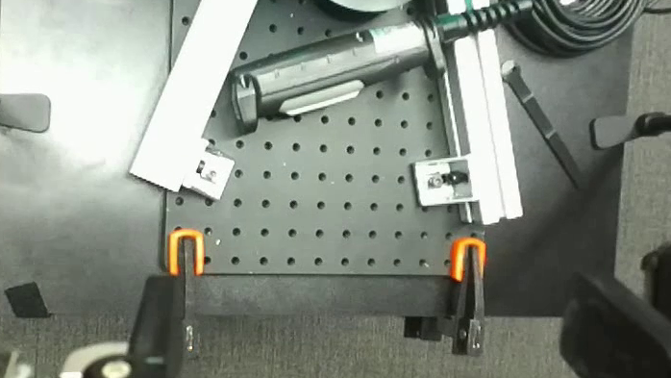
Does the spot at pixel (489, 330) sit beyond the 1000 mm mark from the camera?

yes

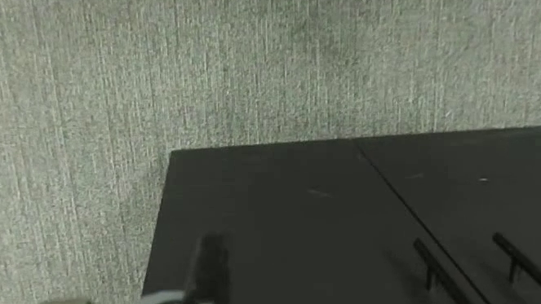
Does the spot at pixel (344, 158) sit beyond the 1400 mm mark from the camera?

no

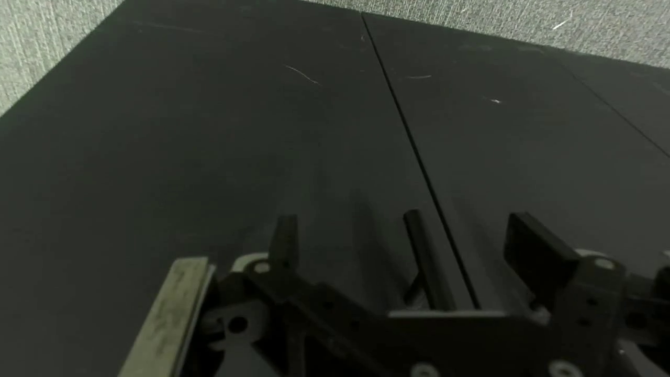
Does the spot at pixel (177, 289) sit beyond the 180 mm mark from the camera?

no

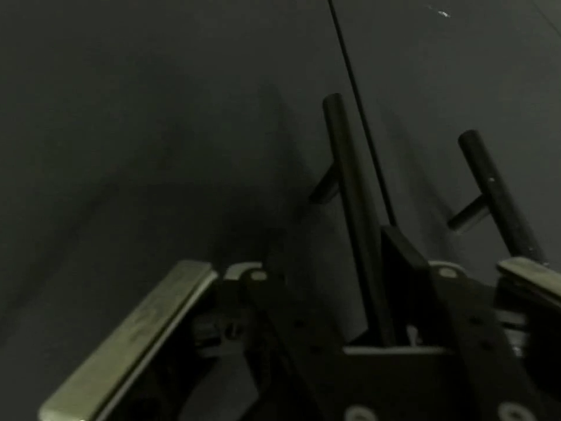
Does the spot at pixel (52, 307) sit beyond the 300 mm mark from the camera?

no

